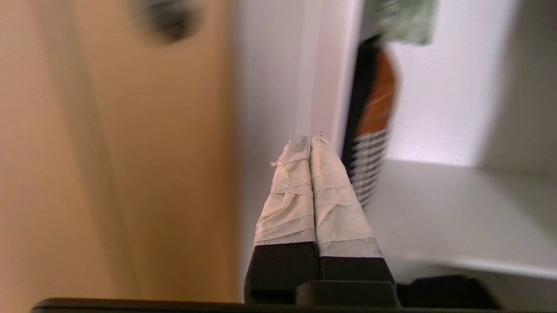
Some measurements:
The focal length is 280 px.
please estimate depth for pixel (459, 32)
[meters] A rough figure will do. 0.74 m
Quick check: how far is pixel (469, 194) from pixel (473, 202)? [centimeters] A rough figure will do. 4 cm
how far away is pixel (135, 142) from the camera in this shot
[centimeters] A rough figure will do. 27 cm
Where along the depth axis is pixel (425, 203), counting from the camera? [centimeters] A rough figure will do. 72 cm
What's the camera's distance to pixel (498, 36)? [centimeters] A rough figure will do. 73 cm
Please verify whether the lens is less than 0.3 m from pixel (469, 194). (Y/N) N
